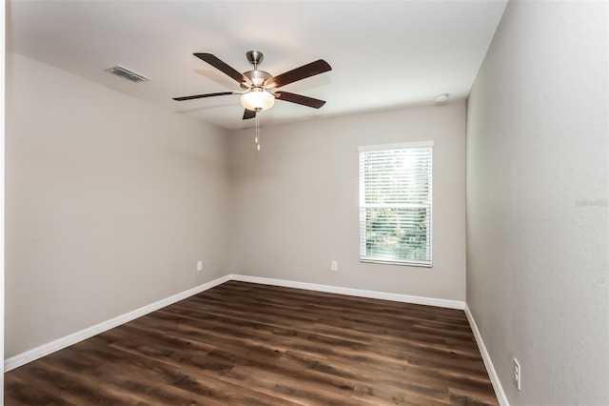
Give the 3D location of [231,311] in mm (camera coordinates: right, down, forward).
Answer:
(-921, 1366, 3668)

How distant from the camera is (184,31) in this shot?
214cm

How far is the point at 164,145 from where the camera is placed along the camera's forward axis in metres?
3.82

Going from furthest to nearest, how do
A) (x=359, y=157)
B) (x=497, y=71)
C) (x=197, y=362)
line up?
(x=359, y=157), (x=197, y=362), (x=497, y=71)

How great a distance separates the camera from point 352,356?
2.56 metres

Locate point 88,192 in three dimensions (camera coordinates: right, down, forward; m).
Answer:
(-2.22, -0.10, 2.98)

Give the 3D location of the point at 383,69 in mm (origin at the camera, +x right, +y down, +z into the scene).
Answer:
(751, -1264, 2742)

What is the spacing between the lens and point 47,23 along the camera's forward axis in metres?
2.03

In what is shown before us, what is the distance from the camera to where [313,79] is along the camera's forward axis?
9.65 feet

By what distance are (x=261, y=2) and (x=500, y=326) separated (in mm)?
2675

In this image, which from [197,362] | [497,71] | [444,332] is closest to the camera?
[497,71]

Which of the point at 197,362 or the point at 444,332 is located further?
the point at 444,332

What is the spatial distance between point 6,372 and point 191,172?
2.75 meters

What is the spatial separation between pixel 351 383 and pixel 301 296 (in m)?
2.03

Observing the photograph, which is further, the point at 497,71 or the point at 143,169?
the point at 143,169

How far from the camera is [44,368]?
7.89ft

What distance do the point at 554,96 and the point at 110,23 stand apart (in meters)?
2.67

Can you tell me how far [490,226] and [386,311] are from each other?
5.96 feet

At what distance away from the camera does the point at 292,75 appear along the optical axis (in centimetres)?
212

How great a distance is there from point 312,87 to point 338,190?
1.63 m

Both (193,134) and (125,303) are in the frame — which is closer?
(125,303)

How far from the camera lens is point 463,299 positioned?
3.71 m

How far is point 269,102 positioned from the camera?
92.7 inches
